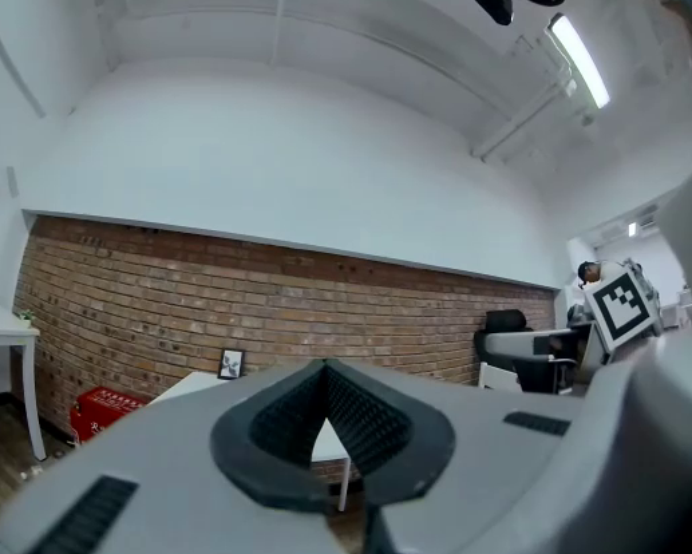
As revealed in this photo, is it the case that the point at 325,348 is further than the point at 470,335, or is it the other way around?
the point at 470,335

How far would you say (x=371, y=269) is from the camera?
121.1 centimetres

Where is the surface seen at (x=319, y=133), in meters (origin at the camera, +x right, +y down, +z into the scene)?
(-0.154, -0.940, 1.117)

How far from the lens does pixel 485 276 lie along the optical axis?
1.447m

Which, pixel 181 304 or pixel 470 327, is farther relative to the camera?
pixel 470 327

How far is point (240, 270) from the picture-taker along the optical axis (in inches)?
36.97

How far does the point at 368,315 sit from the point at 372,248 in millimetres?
376

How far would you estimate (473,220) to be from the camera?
149.7 cm

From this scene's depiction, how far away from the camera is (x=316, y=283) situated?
1.074 m

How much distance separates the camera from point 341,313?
109.3 centimetres

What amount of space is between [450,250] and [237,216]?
1313mm

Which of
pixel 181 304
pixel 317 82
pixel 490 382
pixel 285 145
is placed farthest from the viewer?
pixel 317 82

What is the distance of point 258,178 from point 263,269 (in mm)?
488

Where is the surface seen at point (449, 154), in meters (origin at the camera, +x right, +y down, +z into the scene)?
(0.990, -1.103, 1.600)

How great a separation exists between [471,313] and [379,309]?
0.827 metres

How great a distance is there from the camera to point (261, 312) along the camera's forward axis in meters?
0.942

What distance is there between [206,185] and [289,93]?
39.95 inches

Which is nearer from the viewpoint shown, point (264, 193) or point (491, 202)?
point (264, 193)

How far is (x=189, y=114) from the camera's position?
0.810 meters

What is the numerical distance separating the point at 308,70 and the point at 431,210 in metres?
1.631

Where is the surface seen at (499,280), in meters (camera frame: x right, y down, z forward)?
(1.301, 0.053, 1.534)

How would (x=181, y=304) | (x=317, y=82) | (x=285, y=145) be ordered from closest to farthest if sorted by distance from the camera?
1. (x=181, y=304)
2. (x=285, y=145)
3. (x=317, y=82)

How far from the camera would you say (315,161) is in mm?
1062
